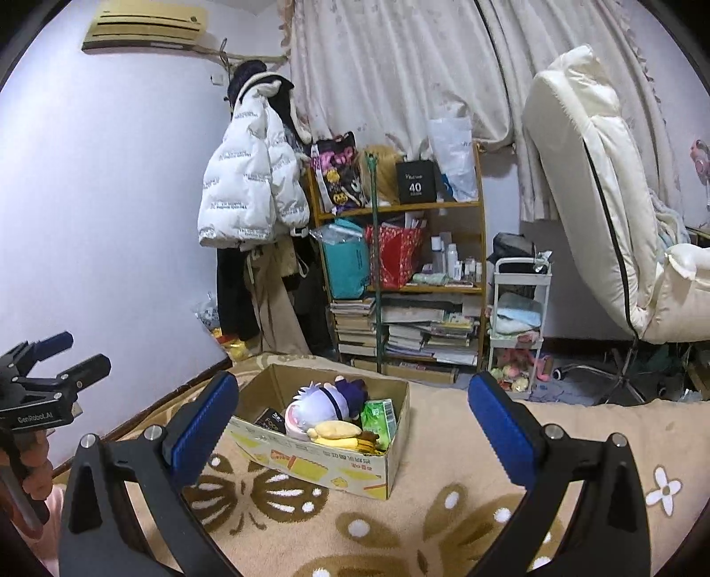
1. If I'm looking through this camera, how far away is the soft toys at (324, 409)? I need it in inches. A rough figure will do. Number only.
13
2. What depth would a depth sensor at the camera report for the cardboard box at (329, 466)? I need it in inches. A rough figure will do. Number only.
11
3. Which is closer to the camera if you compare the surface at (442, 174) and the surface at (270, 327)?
surface at (442, 174)
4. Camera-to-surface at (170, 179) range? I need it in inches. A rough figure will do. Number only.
41
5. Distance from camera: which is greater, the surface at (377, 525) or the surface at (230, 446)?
surface at (230, 446)
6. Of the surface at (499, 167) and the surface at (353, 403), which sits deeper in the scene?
surface at (499, 167)
